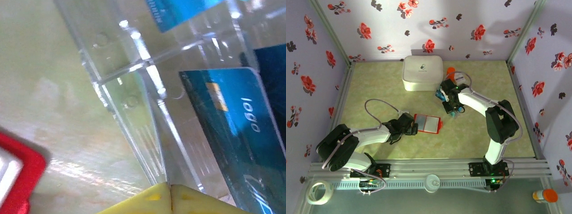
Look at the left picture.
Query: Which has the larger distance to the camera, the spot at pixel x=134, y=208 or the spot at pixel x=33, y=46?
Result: spot at pixel x=33, y=46
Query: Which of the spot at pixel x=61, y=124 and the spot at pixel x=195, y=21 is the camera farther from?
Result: spot at pixel x=61, y=124
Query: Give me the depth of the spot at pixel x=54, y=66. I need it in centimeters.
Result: 13
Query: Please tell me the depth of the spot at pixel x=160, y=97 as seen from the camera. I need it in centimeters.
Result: 14
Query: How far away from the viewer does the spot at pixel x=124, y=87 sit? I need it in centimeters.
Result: 14
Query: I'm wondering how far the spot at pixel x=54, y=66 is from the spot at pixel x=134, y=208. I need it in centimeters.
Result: 9
